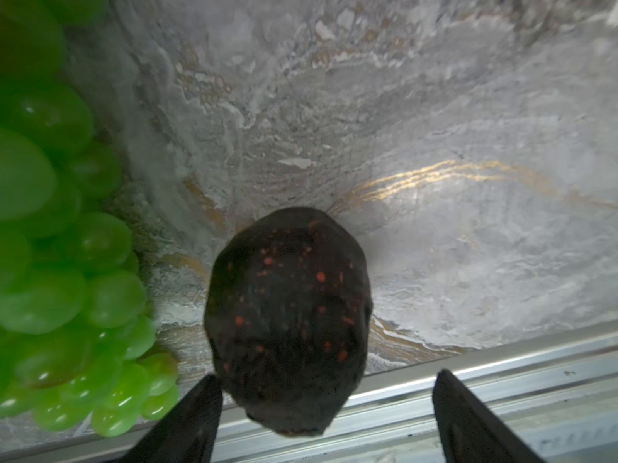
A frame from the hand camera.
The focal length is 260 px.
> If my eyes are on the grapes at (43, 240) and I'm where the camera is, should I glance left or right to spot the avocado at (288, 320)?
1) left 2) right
2)
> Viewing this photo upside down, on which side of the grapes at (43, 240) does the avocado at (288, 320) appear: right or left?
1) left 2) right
1)
